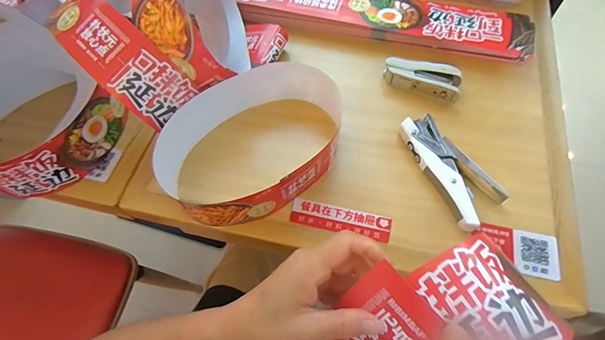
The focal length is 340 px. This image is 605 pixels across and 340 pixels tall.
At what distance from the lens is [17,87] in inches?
21.59

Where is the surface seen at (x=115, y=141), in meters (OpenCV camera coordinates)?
(-0.280, -0.042, 0.509)

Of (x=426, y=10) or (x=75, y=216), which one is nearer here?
(x=426, y=10)

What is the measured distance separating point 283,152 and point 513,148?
1.092 ft

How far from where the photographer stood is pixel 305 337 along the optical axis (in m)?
0.25

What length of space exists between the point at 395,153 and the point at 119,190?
39.4cm

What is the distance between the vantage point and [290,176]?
1.304 feet

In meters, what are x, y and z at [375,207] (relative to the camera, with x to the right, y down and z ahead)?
(0.100, 0.051, 0.464)

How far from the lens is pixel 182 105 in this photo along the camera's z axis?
444mm

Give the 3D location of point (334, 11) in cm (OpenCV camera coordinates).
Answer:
(5.5, -27.4, 58.2)

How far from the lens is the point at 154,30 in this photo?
0.41 meters

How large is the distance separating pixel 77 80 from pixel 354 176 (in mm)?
486

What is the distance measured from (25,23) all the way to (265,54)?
33.2 centimetres

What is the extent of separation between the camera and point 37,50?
0.51m

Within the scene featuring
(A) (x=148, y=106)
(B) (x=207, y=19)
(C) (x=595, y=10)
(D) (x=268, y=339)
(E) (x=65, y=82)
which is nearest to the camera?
(D) (x=268, y=339)

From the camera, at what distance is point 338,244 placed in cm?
25.2

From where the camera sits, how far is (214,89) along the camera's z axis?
0.46m

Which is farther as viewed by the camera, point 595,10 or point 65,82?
point 595,10

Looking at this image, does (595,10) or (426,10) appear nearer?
(426,10)

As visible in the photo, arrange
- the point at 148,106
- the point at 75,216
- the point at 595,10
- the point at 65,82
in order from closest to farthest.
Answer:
the point at 148,106 → the point at 65,82 → the point at 75,216 → the point at 595,10

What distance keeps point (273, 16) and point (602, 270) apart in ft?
4.97

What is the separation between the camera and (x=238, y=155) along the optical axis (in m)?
0.51

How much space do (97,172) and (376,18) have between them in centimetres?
50.0
